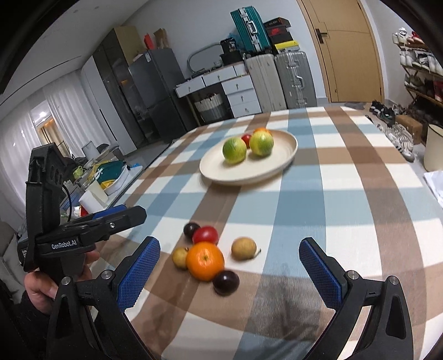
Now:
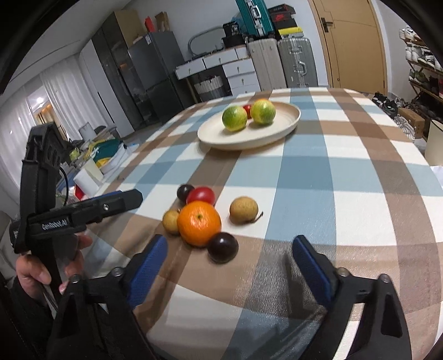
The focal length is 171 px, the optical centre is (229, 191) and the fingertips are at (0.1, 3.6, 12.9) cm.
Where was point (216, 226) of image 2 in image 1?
[220, 265]
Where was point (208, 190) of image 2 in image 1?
[211, 229]
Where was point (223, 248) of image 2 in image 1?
[226, 283]
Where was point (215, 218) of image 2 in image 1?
[219, 257]
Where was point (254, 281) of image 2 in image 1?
[252, 310]
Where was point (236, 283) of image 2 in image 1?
[238, 311]
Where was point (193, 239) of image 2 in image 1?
[200, 275]
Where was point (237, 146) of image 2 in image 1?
[237, 182]
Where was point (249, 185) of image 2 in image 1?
[249, 223]
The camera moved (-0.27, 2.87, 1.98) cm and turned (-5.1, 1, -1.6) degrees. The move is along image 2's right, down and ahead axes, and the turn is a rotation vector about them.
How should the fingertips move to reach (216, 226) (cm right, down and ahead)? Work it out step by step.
Same point in image 1: (220, 265)
Lens distortion: too large to triangulate
Estimated depth ≈ 14.7 cm
Right of the camera = (x - centre x) × depth / focal length = (216 - 229) × 14.7 / 171 = -1.1 cm
Down from the camera = (y - centre y) × depth / focal length = (226 - 191) × 14.7 / 171 = 3.0 cm
From the fingertips = (right, down, depth) - fingertips = (-1.1, 3.0, 14.7) - (0.1, 3.6, 12.9) = (-1.2, -0.6, 1.8) cm
If I closed now, would that point be between the fingertips? no
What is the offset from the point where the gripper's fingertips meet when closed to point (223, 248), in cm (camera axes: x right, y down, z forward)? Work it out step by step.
Same point in image 1: (226, 283)
Lens distortion: too large to triangulate
Estimated depth ≈ 13.1 cm
Right of the camera = (x - centre x) × depth / focal length = (223 - 229) × 13.1 / 171 = -0.5 cm
Down from the camera = (y - centre y) × depth / focal length = (248 - 191) × 13.1 / 171 = 4.4 cm
From the fingertips = (right, down, depth) - fingertips = (-0.5, 4.4, 13.1) - (0.1, 3.6, 12.9) = (-0.6, 0.8, 0.2) cm
If I closed now, would that point be between the fingertips? yes
